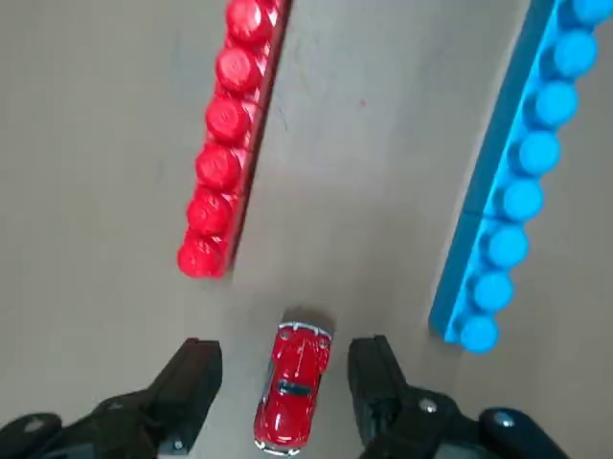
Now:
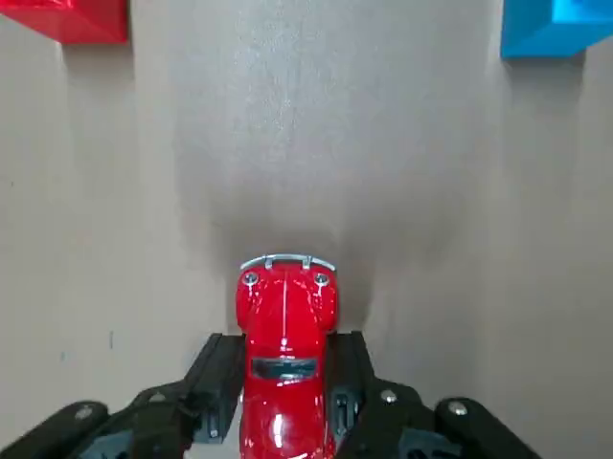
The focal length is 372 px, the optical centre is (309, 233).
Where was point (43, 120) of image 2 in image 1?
[173, 297]
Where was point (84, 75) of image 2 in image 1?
[202, 281]
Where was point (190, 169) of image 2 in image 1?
[246, 343]
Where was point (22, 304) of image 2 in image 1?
[130, 388]
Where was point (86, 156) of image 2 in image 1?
[191, 322]
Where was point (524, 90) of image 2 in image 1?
[430, 348]
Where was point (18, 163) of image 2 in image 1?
[151, 316]
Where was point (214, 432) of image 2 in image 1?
on the gripper
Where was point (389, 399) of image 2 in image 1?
on the gripper
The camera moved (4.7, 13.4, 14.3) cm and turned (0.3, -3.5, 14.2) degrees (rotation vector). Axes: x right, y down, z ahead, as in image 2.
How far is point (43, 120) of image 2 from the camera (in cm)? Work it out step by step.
In image 1: (173, 297)
Lens distortion: small
With the camera's turn undone = (173, 297) rotated by (-0.3, 3.5, -14.2) degrees = (217, 326)
Shift in y = 326 - 120 = 206 px
Pixels from centre = 326 - 233 = 93 px
Depth = (focal length × move down - pixels from centre × move ahead) / shift = (372 × 13.4 - 93 × 14.3) / 206 = (4984.8 - 1329.9) / 206 = 3654.9 / 206 = 17.7 cm
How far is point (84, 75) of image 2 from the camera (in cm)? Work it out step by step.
In image 1: (202, 281)
Lens distortion: small
With the camera's turn undone = (202, 281) rotated by (-0.3, 3.5, -14.2) degrees = (241, 304)
Shift in y = 304 - 75 = 229 px
Pixels from centre = 304 - 233 = 71 px
Depth = (focal length × move down - pixels from centre × move ahead) / shift = (372 × 13.4 - 71 × 14.3) / 229 = (4984.8 - 1015.3) / 229 = 3969.5 / 229 = 17.3 cm
